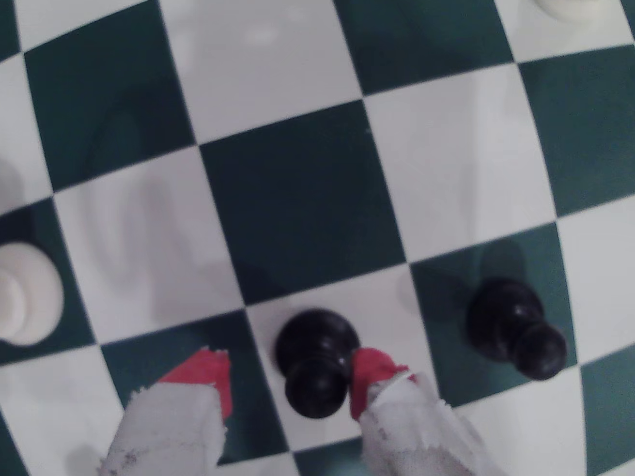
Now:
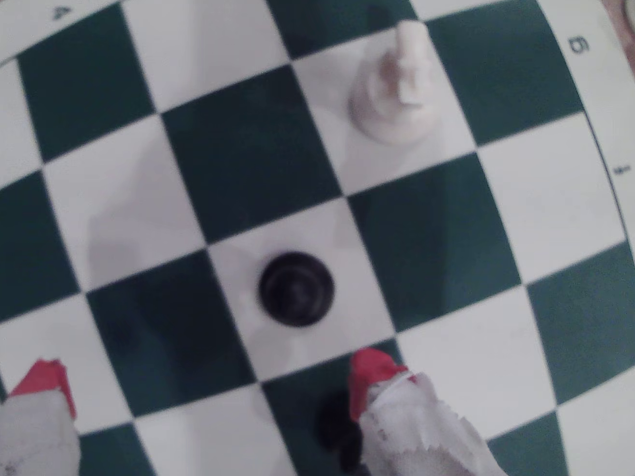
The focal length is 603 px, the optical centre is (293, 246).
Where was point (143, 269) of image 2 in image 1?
[280, 121]
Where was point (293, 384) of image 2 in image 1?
[447, 270]
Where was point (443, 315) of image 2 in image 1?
[603, 207]
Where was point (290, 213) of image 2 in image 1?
[459, 74]
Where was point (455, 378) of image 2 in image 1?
[607, 278]
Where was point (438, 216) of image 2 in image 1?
[603, 102]
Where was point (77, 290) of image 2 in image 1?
[189, 143]
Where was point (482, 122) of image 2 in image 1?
out of view
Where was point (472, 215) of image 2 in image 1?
[631, 108]
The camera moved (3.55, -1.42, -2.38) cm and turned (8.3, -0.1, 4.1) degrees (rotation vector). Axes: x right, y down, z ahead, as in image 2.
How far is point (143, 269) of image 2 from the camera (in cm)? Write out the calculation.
Same point in image 1: (280, 121)
Lens distortion: small
Without the rotation = (280, 121) rotated by (-8.3, 0.1, -4.1) degrees = (276, 211)
Parallax in x = 276 - 143 = 133 px
Pixels from centre = 276 - 293 = -17 px
Depth = (focal length * move right - pixels from centre * move ahead) / parallax = (603 * 3.55 - (-17) * (-2.38)) / 133 = (2140.65 - 40.46) / 133 = 2100.19 / 133 = 15.8 cm
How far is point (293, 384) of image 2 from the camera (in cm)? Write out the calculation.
Same point in image 1: (447, 270)
Lens distortion: small
Without the rotation = (447, 270) rotated by (-8.3, 0.1, -4.1) degrees = (455, 347)
Parallax in x = 455 - 293 = 162 px
Pixels from centre = 455 - 293 = 162 px
Depth = (focal length * move right - pixels from centre * move ahead) / parallax = (603 * 3.55 - 162 * (-2.38)) / 162 = (2140.65 - (-385.56)) / 162 = 2526.21 / 162 = 15.6 cm
